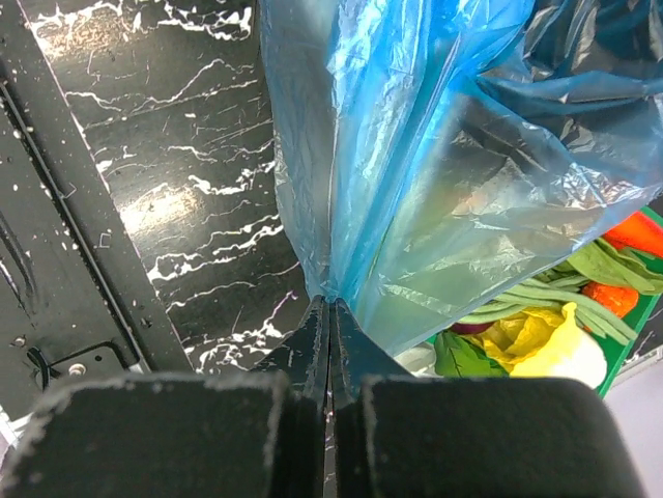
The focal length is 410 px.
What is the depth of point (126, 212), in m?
0.365
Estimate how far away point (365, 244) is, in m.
0.113
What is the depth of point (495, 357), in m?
0.424
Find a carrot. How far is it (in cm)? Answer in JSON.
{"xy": [620, 300], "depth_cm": 46.6}
